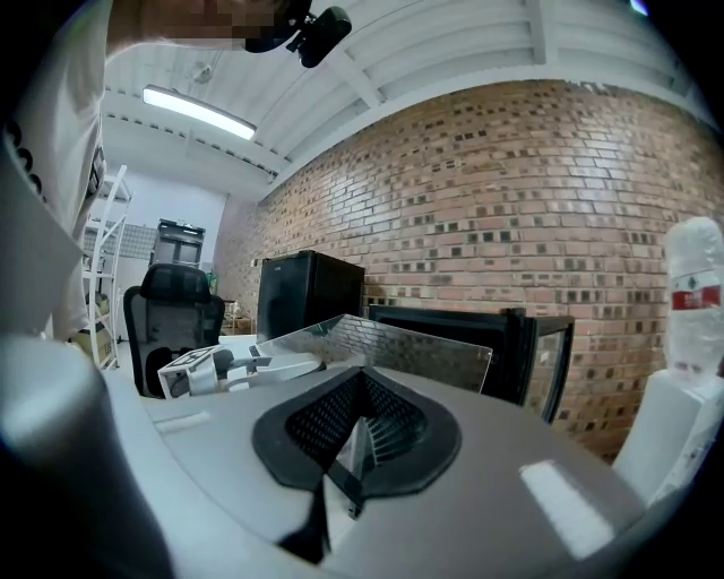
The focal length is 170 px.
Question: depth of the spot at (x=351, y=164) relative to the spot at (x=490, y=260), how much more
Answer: 54.9 cm

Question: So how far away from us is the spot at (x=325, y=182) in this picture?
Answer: 130.5 cm

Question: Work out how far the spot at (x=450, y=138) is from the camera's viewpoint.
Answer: 69.6 cm

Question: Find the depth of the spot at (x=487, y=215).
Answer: 60.1 cm

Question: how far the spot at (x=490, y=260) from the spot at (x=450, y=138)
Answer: 70.7 cm

